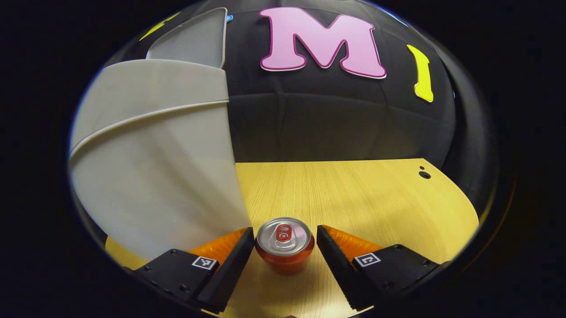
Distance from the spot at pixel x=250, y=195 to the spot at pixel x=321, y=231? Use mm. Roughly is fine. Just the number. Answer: 267
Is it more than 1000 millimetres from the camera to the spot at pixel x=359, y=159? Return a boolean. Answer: false
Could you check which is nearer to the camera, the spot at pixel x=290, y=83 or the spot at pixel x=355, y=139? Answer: spot at pixel x=290, y=83
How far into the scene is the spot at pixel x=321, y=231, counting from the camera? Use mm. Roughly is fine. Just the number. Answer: 124
